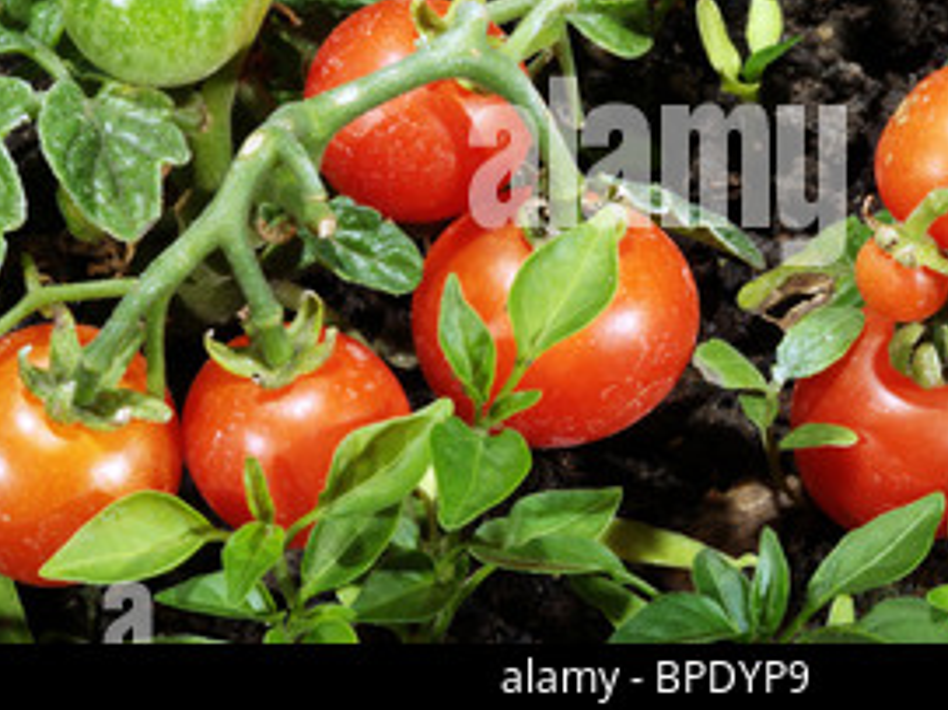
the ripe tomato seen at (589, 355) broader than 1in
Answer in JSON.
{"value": true}
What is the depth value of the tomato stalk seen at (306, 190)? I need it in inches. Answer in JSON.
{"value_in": 12.9}
